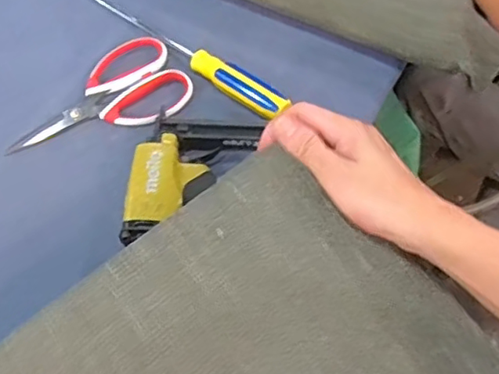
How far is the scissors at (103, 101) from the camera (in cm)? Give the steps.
Edges: (6, 152), (192, 81)
True span across the line of sight ≈ 20.0 cm
Span in the image = √((192 − 6)² + (152 − 81)²) = 199 px
Focal length ≈ 590 px
Distance = focal length × true span / span in the image = 590 × 20.0 / 199 = 59.3 cm
